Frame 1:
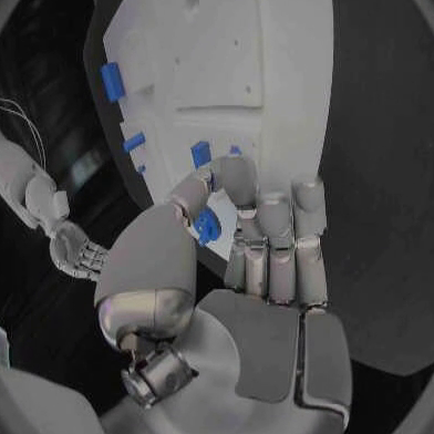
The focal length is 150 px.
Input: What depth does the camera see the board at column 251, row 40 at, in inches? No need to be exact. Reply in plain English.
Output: The board at column 251, row 40 sits 3 inches from the camera.
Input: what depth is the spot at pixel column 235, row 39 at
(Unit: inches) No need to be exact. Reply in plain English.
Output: The distance from the camera to the spot at pixel column 235, row 39 is 3 inches.
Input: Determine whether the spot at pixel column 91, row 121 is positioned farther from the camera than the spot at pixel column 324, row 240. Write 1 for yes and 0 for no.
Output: 1
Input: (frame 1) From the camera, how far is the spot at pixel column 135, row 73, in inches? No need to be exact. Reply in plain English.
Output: The scene depth at the spot at pixel column 135, row 73 is 6 inches.
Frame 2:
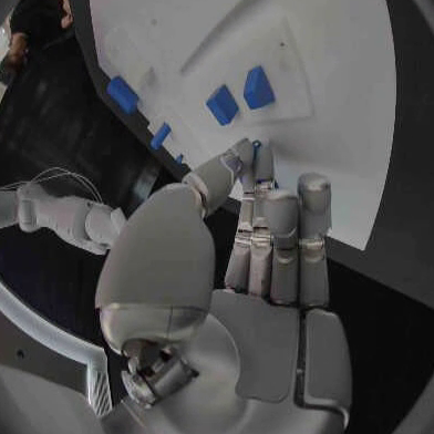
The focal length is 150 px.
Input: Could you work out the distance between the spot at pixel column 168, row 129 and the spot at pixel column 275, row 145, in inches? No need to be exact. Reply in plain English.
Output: As the crow flies, the spot at pixel column 168, row 129 to the spot at pixel column 275, row 145 is 6 inches.
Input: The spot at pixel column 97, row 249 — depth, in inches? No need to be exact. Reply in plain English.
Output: From the lens, the spot at pixel column 97, row 249 is about 13 inches away.
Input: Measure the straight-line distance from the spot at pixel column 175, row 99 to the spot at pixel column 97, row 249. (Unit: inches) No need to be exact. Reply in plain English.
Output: Between the spot at pixel column 175, row 99 and the spot at pixel column 97, row 249, the distance is 15 inches.
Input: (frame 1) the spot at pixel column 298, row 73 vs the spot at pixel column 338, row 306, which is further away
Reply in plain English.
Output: Looking at the spot at pixel column 298, row 73 and the spot at pixel column 338, row 306, the one further back is the spot at pixel column 338, row 306.
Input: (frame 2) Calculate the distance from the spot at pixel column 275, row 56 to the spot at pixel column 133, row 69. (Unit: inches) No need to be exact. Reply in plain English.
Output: Measured in 3D, the distance from the spot at pixel column 275, row 56 to the spot at pixel column 133, row 69 is 6 inches.
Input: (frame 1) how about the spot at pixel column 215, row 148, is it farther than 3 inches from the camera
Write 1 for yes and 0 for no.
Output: 1
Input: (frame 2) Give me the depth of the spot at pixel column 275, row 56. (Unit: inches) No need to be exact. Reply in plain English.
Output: Along the camera's viewing axis, the spot at pixel column 275, row 56 is 2 inches out.
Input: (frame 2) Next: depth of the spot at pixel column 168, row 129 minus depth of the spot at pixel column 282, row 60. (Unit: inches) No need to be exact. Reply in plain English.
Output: The extra depth of the spot at pixel column 168, row 129 over the spot at pixel column 282, row 60 is 6 inches.
